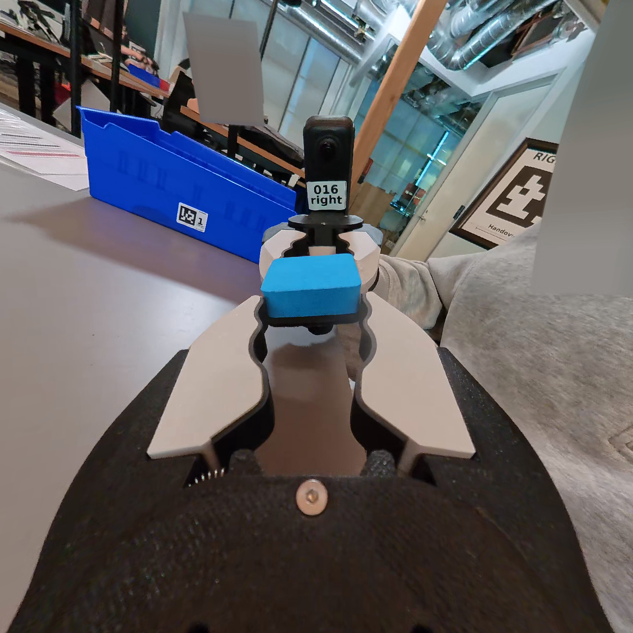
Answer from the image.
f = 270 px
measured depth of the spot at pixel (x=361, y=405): 3 in
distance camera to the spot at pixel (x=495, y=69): 127 in
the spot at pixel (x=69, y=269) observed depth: 10 in
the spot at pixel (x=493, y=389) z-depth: 11 in
